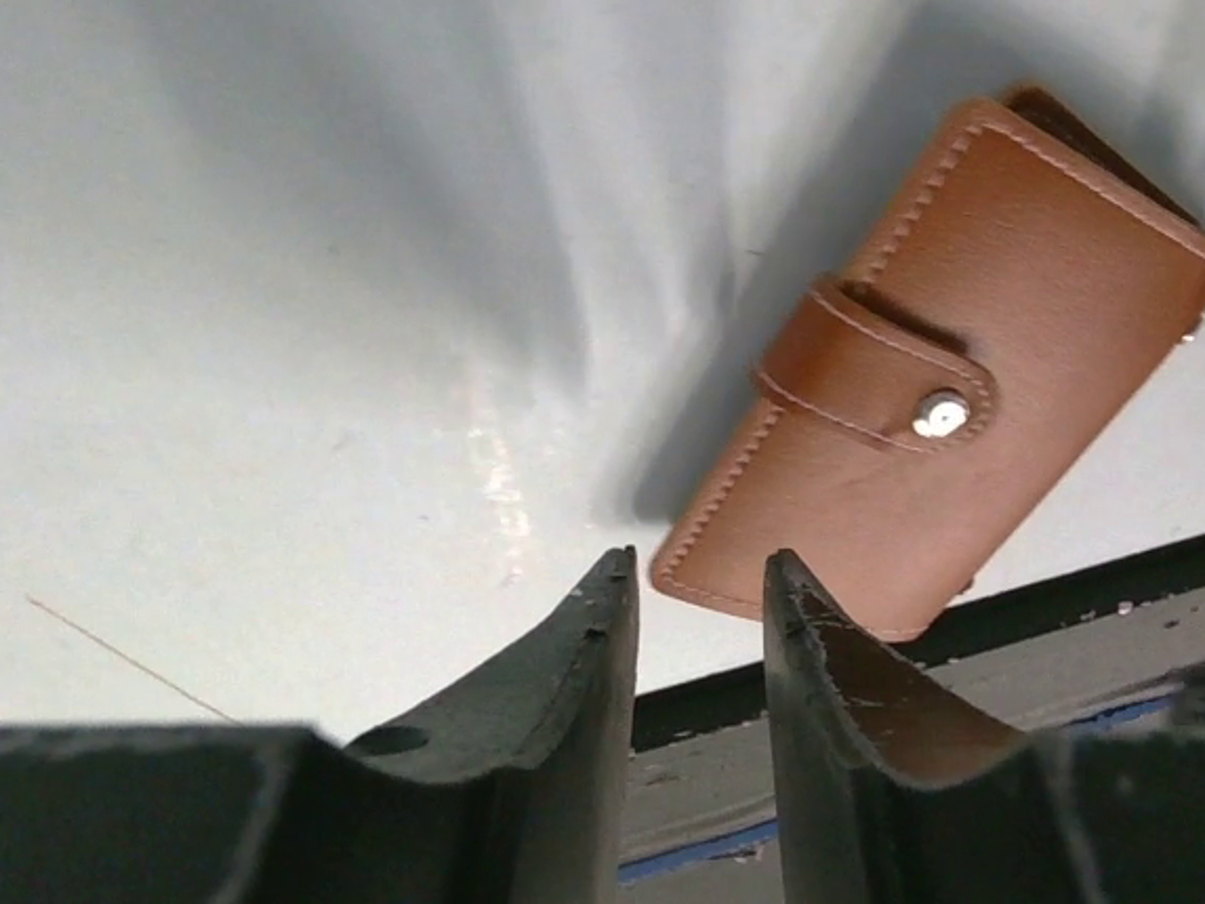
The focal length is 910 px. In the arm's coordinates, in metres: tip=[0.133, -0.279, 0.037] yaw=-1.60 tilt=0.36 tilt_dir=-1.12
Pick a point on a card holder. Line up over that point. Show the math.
Card holder: at (960, 358)
Where the gripper would land: (652, 463)
Error right in the image ≈ 0.049 m
Error up in the image ≈ 0.024 m
Image right, in the arm's axes = (cos(yaw), sin(yaw)) = (cos(-1.60), sin(-1.60)) = (-0.029, -1.000)
Image up, in the arm's axes = (-sin(yaw), cos(yaw)) = (1.000, -0.029)
Move = error right · image right + error up · image up = 0.049 · (-0.029, -1.000) + 0.024 · (1.000, -0.029) = (0.023, -0.050) m
Goal = tip + move = (0.133, -0.279) + (0.023, -0.050) = (0.156, -0.329) m
Length of the move = √(0.023² + (-0.050)²) = 0.055 m
Lined up before moving (within 0.02 m)? 0.055 ≥ 0.02, so no
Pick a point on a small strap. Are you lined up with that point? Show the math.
Small strap: at (854, 371)
Where the gripper would land: (652, 463)
Error right in the image ≈ 0.030 m
Error up in the image ≈ 0.026 m
Image right, in the arm's axes = (cos(yaw), sin(yaw)) = (cos(-1.60), sin(-1.60)) = (-0.029, -1.000)
Image up, in the arm's axes = (-sin(yaw), cos(yaw)) = (1.000, -0.029)
Move = error right · image right + error up · image up = 0.030 · (-0.029, -1.000) + 0.026 · (1.000, -0.029) = (0.025, -0.031) m
Goal = tip + move = (0.133, -0.279) + (0.025, -0.031) = (0.158, -0.310) m
Length of the move = √(0.025² + (-0.031)²) = 0.040 m
Lined up (within 0.02 m)? 0.040 ≥ 0.02, so no
